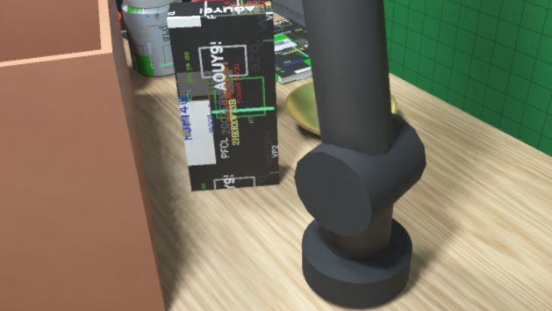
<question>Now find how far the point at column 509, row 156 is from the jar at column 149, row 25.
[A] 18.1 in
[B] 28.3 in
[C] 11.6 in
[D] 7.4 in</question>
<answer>A</answer>
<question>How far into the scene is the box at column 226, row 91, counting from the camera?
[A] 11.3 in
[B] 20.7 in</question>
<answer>B</answer>
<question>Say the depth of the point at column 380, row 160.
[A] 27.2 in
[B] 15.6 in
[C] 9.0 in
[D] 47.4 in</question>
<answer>B</answer>
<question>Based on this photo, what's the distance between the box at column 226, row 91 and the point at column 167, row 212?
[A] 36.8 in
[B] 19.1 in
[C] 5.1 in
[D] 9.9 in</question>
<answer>C</answer>
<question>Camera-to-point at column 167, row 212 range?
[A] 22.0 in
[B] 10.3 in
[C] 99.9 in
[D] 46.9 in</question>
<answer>A</answer>
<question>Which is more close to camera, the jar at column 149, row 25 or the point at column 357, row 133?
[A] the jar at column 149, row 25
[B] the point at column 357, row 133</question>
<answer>B</answer>
